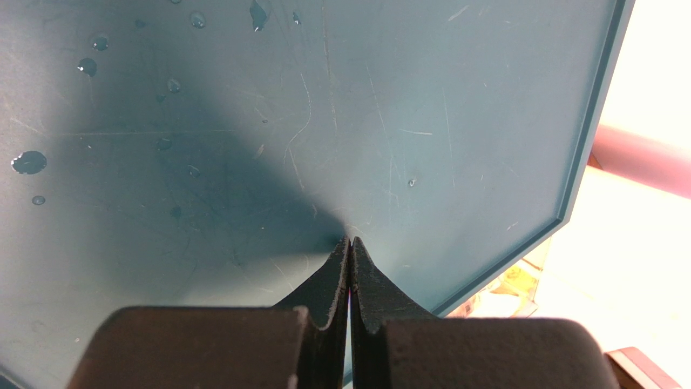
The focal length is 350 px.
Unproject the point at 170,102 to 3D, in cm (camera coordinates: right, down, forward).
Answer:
(-4.6, -2.4, 8.9)

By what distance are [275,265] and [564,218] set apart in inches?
10.77

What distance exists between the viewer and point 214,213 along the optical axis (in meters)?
0.109

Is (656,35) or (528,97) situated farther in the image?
(656,35)

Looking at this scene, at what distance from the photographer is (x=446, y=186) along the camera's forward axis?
0.180m

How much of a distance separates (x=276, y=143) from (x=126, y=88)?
0.139 feet

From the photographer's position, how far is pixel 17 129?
0.245ft

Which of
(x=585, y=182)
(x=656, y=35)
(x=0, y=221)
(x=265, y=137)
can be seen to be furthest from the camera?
(x=585, y=182)

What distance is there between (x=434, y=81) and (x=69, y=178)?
0.413 feet

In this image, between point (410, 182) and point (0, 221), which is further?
point (410, 182)

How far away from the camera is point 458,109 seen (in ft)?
0.524

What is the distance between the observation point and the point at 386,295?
0.292ft

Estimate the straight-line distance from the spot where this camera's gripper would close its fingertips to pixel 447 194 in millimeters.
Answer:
66

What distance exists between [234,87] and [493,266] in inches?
9.37

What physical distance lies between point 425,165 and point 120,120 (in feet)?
0.393

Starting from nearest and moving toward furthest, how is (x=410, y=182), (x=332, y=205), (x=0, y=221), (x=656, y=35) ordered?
(x=0, y=221)
(x=332, y=205)
(x=410, y=182)
(x=656, y=35)

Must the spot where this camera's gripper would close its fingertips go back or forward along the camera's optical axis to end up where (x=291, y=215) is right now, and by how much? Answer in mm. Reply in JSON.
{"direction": "back", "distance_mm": 21}

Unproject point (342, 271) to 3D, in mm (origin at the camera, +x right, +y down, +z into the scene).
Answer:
(-2, 23, 108)

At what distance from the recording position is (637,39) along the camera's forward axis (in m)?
0.402

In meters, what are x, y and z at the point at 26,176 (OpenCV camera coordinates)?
(-0.074, -0.005, 0.079)

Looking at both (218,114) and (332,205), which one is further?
(332,205)

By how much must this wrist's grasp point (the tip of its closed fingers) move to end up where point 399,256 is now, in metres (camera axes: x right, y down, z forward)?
(0.027, 0.012, 0.033)

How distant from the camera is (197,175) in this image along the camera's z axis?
0.332 feet

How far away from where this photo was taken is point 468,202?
20.1 centimetres

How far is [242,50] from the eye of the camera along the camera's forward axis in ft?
0.307

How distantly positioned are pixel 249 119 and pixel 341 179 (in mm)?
44

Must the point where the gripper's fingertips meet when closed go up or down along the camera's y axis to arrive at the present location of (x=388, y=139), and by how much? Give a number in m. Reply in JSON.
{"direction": "up", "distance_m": 0.042}
